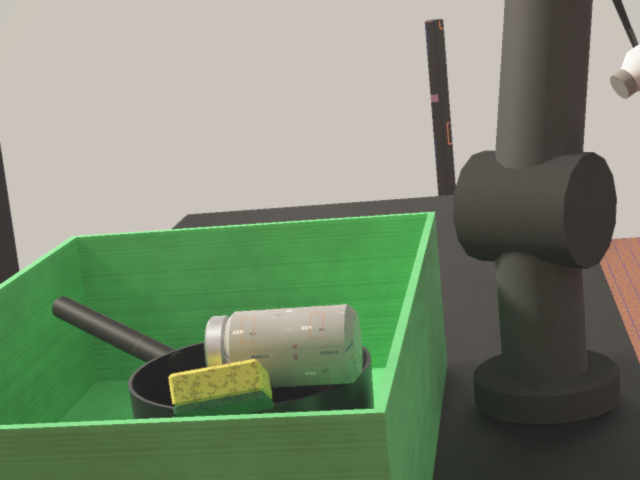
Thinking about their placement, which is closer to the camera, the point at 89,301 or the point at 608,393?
the point at 608,393

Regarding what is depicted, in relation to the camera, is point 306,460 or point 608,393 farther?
point 608,393

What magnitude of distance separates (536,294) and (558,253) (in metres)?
0.05

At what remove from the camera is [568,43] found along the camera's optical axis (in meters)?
1.16

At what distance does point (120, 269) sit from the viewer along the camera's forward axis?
1.39 m

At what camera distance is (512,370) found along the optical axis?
3.978 feet

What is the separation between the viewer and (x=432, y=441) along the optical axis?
1.11 metres

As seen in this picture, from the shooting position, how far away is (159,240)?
4.530 feet

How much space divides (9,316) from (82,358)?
201 millimetres

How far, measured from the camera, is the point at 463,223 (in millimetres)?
1193

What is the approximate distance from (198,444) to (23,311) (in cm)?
50.3

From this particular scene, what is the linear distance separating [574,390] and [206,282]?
427mm

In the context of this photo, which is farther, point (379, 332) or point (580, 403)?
point (379, 332)

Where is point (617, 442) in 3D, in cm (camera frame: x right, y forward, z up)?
(26.3, 112.5, -17.9)

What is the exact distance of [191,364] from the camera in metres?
1.12

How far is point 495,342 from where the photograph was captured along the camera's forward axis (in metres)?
1.45

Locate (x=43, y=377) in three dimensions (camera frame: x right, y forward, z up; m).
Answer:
(-0.277, 1.273, -0.138)
